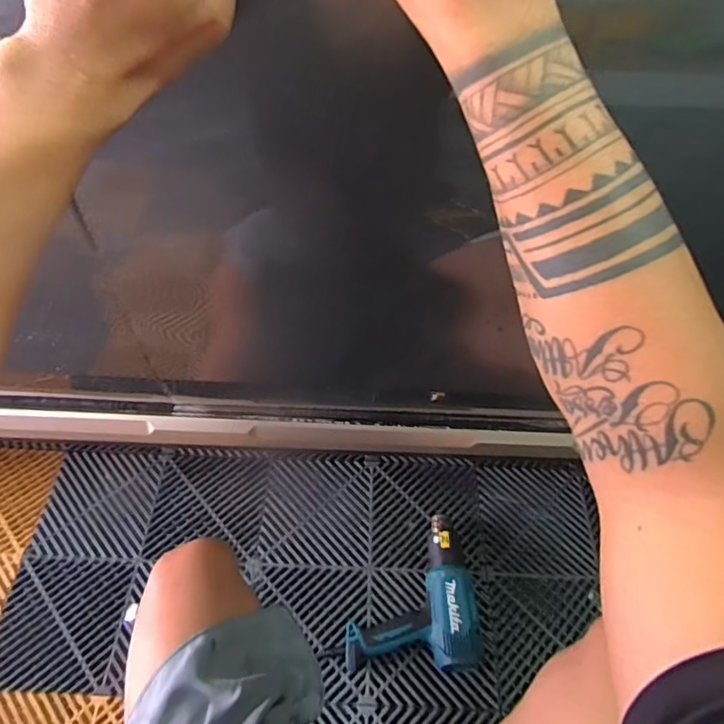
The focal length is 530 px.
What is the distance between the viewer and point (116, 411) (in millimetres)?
729

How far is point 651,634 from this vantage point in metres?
0.193

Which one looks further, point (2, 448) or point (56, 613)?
point (2, 448)

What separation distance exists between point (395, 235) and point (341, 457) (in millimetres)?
448

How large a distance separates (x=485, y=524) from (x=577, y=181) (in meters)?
0.883

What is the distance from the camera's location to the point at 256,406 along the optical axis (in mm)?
735

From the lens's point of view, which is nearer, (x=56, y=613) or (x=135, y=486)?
(x=56, y=613)

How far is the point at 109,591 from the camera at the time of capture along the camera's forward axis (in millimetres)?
930

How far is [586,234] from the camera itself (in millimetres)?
209

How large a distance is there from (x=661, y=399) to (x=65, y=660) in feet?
3.297

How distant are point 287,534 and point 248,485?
0.127 meters

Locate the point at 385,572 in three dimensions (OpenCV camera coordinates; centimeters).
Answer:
(4.1, 37.1, 94.2)

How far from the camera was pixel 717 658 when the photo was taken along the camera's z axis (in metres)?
0.176

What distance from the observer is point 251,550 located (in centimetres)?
96.0

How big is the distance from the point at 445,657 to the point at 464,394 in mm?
440

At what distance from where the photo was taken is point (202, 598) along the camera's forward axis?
0.606m

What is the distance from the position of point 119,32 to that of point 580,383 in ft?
0.801

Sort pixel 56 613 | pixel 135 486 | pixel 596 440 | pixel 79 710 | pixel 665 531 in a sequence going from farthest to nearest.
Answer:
1. pixel 135 486
2. pixel 56 613
3. pixel 79 710
4. pixel 596 440
5. pixel 665 531

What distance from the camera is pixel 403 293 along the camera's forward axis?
1031 mm

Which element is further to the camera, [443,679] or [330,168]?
[330,168]

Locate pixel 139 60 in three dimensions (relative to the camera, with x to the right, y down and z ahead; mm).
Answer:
(-97, -131, 232)

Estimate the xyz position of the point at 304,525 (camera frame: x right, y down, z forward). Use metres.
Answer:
(-0.107, 0.305, 0.995)

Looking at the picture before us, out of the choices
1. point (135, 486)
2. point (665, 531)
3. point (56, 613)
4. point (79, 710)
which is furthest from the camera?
point (135, 486)
